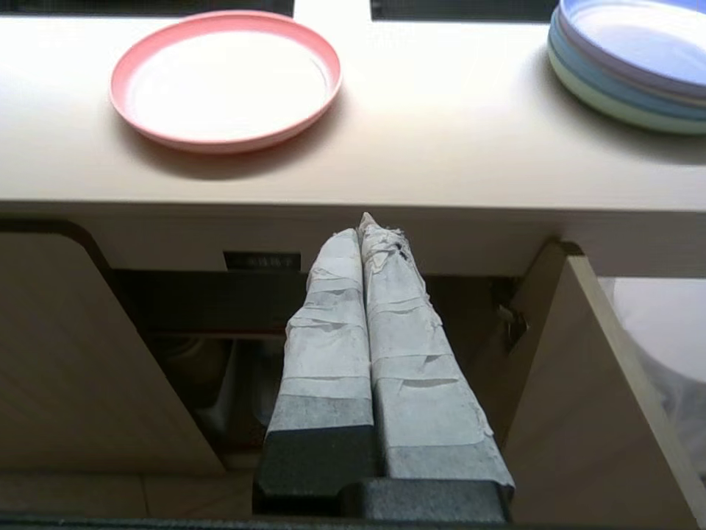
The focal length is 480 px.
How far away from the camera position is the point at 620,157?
393 mm

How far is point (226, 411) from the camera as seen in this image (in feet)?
3.119

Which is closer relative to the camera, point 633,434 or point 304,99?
point 633,434

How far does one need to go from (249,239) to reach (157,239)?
2.98 inches

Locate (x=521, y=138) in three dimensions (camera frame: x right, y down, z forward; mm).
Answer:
(139, -105, 400)

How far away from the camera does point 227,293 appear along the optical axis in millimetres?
745

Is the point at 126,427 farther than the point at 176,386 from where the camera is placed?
Yes

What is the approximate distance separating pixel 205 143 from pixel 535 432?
1.278ft

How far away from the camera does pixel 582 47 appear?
1.301 feet

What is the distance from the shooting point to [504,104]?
0.426 meters

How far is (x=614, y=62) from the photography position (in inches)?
14.95

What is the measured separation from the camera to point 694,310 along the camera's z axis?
0.814m

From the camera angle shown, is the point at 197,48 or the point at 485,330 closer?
the point at 197,48

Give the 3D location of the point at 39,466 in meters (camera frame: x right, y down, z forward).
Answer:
(-0.697, 0.447, 0.992)

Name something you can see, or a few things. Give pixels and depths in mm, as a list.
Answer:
- cabinet (26,346): 510 mm

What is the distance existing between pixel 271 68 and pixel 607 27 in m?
0.326

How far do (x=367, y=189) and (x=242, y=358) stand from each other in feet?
2.433

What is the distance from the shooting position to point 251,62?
1.427 ft
